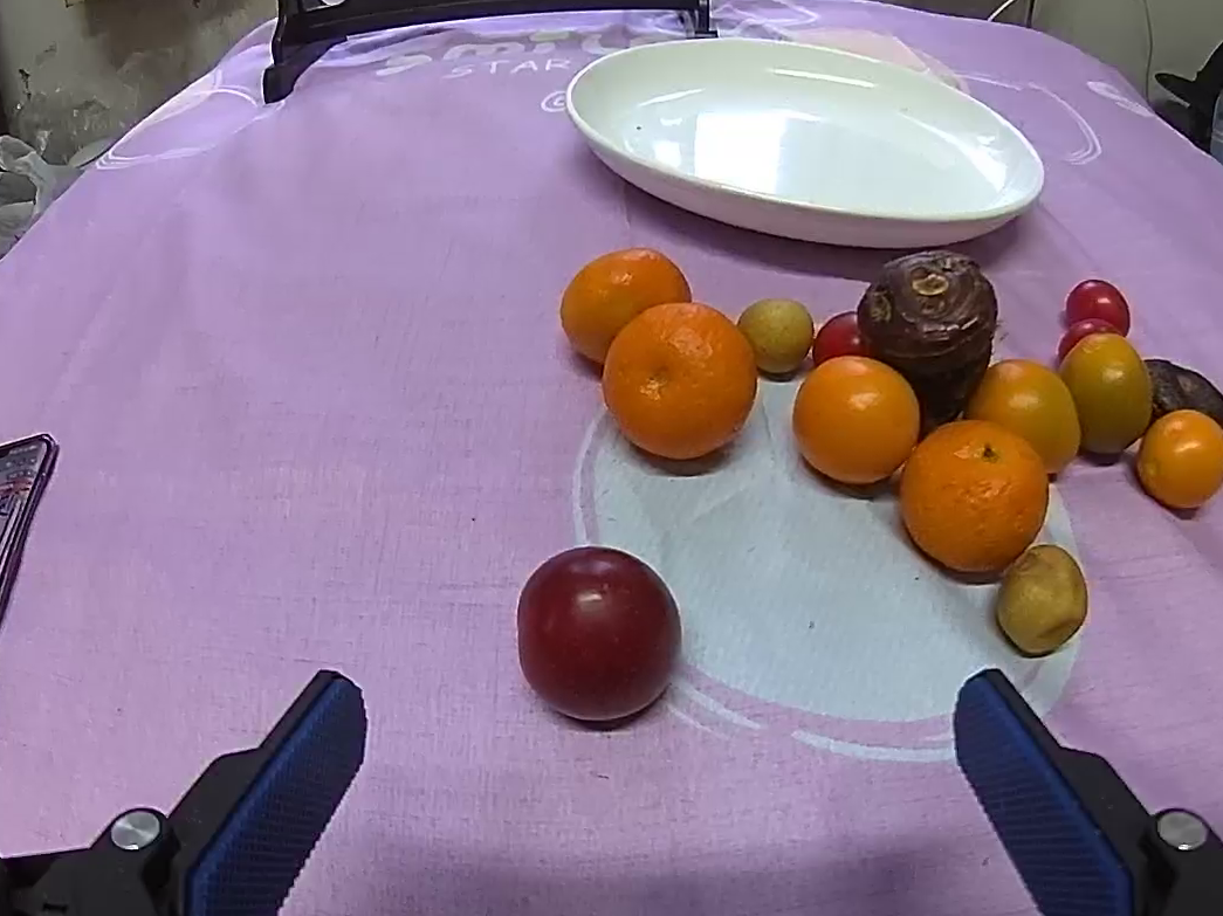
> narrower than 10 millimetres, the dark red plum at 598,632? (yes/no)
no
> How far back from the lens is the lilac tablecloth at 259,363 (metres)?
0.246 metres
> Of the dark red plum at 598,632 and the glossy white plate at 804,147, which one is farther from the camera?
the glossy white plate
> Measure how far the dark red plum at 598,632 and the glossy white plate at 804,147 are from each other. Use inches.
12.4 inches
